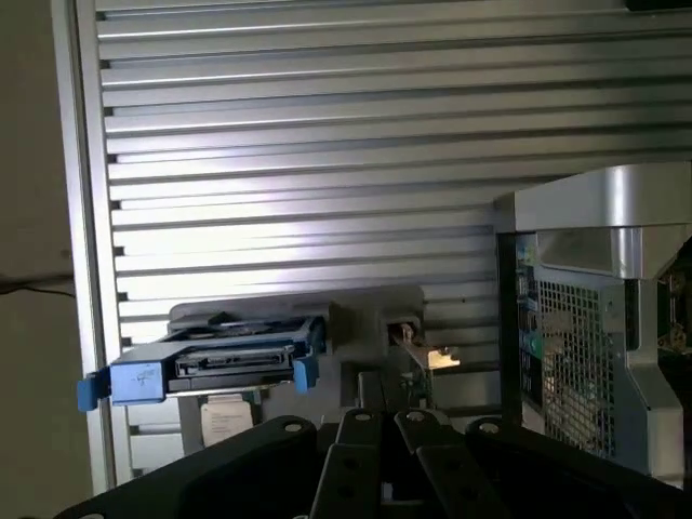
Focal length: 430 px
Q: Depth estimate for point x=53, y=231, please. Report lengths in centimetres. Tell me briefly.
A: Somewhere near 123 cm.
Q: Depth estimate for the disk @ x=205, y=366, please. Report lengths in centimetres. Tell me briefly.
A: Somewhere near 22 cm.
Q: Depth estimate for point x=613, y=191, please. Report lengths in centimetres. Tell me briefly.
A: Somewhere near 20 cm.
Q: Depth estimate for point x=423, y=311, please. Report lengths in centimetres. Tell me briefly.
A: Somewhere near 37 cm.
